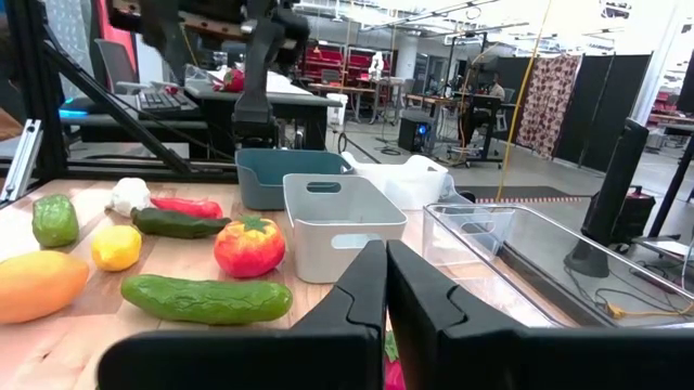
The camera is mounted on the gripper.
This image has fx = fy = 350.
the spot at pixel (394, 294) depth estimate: 8.8cm.
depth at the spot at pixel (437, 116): 461.0cm.
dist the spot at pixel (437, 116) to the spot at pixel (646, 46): 231.1cm.
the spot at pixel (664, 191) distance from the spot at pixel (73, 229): 397.4cm.
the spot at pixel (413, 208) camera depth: 69.2cm.
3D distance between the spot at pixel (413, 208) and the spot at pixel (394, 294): 61.5cm.
